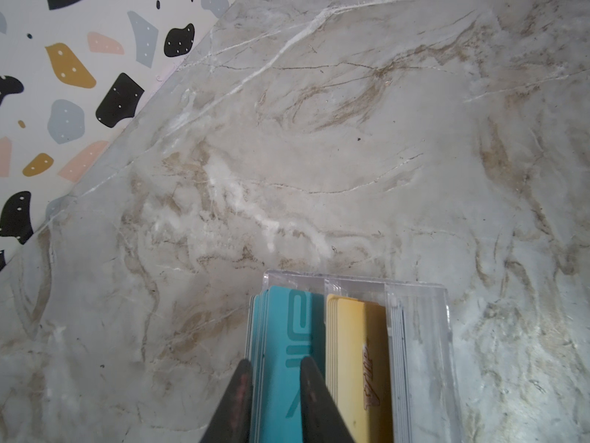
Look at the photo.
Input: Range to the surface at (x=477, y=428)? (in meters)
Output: 0.158m
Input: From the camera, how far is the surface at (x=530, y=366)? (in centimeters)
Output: 16.8cm
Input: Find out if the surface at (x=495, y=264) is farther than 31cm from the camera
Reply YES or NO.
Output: NO
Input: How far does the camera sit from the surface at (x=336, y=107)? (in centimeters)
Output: 24.4cm
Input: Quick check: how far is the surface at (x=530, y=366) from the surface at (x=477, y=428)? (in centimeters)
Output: 5.1cm
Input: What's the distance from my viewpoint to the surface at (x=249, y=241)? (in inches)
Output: 8.1in
